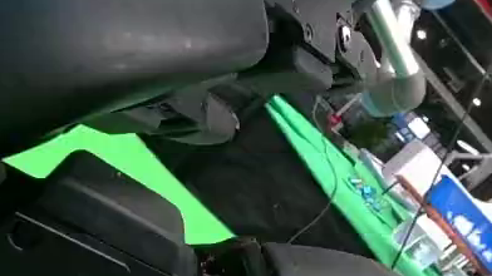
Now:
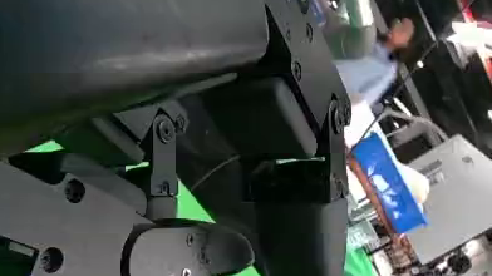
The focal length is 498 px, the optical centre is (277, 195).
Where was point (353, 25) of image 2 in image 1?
[399, 76]
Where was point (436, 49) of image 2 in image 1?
[489, 83]
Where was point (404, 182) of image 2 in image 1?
[489, 219]
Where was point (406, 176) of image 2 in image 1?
[489, 213]
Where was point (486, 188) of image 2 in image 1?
out of view
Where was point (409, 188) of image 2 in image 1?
out of view
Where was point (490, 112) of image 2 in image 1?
out of view
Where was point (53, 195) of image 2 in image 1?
moved
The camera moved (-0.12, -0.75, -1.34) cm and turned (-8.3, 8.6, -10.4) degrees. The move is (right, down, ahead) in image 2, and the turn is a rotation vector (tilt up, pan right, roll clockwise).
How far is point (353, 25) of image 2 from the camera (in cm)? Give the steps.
Same point in image 1: (399, 76)
Lens distortion: small
Without the rotation = (399, 76) rotated by (8.3, -8.6, 10.4) degrees = (352, 19)
Disparity in y = 19 − 25 = -6 px, too small to triangulate
Estimated depth ≈ 151.6 cm
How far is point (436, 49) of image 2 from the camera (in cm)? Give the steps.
Same point in image 1: (489, 83)
Lens distortion: small
Without the rotation = (489, 83) rotated by (8.3, -8.6, 10.4) degrees = (434, 46)
Disparity in y = 46 − 49 = -3 px, too small to triangulate
Estimated depth ≈ 618.6 cm
